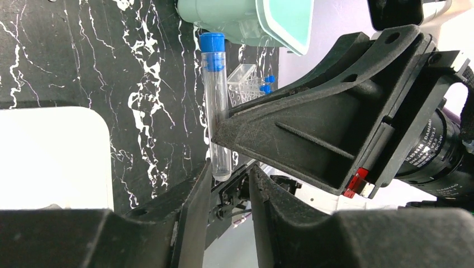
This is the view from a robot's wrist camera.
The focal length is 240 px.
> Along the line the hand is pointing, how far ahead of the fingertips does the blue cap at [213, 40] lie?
3.4 cm
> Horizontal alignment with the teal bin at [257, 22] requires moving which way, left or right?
right
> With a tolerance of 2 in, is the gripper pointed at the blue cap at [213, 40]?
no
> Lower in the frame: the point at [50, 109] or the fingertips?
the fingertips
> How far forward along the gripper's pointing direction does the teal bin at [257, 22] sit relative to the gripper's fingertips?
19.6 cm
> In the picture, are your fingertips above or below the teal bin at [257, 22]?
below
